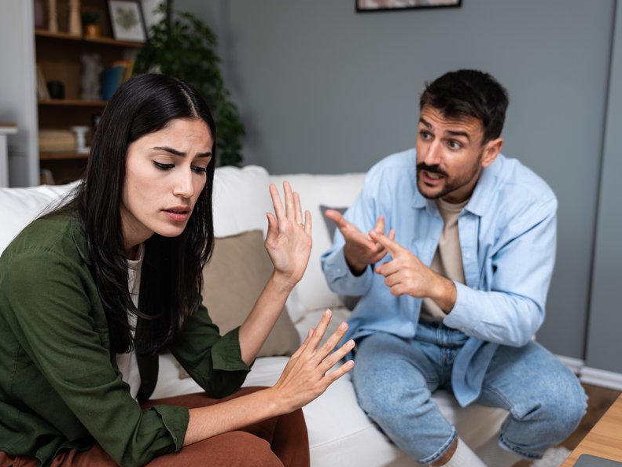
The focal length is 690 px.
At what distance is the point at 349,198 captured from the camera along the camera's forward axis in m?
2.51

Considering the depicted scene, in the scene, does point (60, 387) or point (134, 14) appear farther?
point (134, 14)

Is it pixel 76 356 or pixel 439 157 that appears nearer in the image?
pixel 76 356

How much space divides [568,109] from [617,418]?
1.77m

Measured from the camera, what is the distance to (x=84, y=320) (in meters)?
1.04

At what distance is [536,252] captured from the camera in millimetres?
1732

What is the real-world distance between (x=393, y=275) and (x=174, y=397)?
53 cm

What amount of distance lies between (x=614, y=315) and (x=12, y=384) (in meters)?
2.45

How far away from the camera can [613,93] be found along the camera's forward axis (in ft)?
8.95

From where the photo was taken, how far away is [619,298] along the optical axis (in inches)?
110

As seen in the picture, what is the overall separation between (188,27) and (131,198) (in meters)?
2.81

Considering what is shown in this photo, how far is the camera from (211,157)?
1.21m

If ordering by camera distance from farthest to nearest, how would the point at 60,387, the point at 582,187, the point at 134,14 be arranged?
1. the point at 134,14
2. the point at 582,187
3. the point at 60,387

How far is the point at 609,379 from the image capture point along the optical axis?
2.87 m

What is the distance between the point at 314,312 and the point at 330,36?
5.94 feet

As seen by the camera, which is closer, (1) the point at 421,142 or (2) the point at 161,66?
(1) the point at 421,142

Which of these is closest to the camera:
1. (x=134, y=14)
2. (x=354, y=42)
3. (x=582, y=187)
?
(x=582, y=187)

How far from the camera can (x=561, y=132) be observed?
2.95m

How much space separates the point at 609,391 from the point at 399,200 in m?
1.55

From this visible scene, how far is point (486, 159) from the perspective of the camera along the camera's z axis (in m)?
1.80

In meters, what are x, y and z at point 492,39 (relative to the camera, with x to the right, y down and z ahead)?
(0.81, -0.86, 3.09)

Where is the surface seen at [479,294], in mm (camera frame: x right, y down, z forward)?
(393, 143, 1619)

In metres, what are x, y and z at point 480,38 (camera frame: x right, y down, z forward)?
(0.77, -0.88, 3.13)
